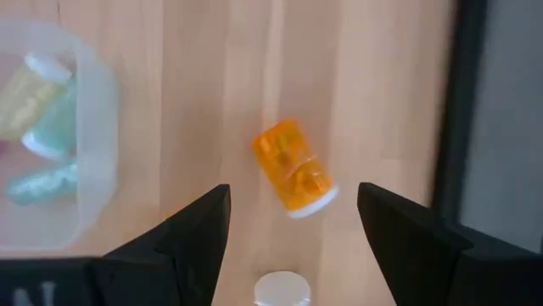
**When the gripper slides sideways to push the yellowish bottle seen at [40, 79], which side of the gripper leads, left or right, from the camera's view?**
left

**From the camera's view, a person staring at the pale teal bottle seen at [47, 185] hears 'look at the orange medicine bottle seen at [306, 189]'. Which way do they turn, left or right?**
right

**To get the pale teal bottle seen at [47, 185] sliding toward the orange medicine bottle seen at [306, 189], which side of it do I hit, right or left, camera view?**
left

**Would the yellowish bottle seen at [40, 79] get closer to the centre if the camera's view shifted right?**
no

